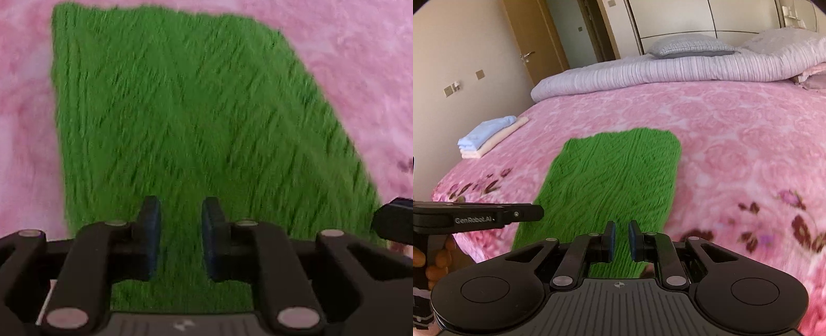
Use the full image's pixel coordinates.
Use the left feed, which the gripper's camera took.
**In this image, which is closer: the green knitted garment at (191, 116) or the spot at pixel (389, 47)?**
The green knitted garment at (191, 116) sits closer.

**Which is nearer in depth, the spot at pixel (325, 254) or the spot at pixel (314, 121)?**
The nearer one is the spot at pixel (325, 254).

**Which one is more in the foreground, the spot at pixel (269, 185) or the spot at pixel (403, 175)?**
I'd say the spot at pixel (269, 185).

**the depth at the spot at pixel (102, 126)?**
211 mm, roughly.

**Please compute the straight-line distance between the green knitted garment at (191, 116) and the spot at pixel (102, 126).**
My estimate is 51 mm.

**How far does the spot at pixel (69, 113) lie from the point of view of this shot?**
That's 215 mm.

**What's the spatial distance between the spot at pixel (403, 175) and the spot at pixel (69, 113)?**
Best guess: 289 mm.

